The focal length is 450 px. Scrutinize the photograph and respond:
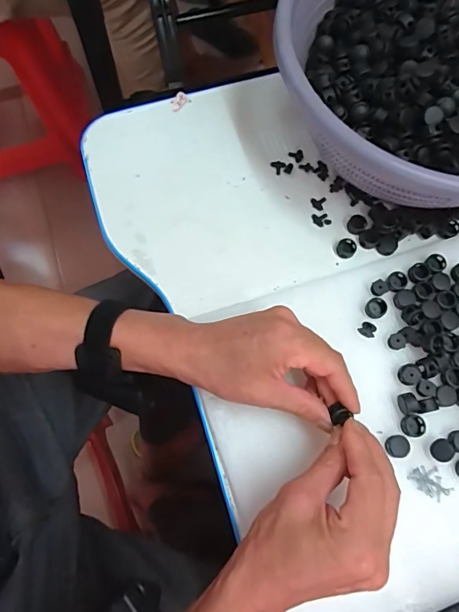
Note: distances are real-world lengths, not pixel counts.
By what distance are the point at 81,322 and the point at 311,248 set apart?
215 millimetres

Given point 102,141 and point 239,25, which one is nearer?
point 102,141

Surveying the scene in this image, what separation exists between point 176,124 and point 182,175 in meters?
0.061

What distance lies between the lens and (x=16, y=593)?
38.2 centimetres

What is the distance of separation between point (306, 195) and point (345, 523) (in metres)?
0.293

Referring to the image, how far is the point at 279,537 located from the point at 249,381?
0.326 ft

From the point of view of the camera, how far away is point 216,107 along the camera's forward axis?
0.459 m

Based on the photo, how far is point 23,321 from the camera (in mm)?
335

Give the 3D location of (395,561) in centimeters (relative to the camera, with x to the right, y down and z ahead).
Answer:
(12.3, 18.9, 33.3)

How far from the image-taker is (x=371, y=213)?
1.383 feet

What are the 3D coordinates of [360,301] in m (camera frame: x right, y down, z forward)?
(0.115, -0.004, 0.394)

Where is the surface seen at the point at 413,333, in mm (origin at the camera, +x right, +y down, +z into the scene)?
(154, 23, 374)

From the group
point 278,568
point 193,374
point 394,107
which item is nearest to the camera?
point 278,568

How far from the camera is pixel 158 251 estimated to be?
41.9 cm

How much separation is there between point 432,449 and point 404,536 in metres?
0.068

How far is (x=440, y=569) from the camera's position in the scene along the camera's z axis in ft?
1.091

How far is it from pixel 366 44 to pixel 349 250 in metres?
0.184

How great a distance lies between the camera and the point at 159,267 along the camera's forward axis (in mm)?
413

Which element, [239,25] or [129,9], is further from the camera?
[239,25]

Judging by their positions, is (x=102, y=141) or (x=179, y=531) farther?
(x=179, y=531)

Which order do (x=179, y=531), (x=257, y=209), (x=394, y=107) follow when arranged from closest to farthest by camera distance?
(x=394, y=107) < (x=257, y=209) < (x=179, y=531)

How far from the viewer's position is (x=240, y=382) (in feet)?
1.050

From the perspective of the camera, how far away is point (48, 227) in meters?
1.186
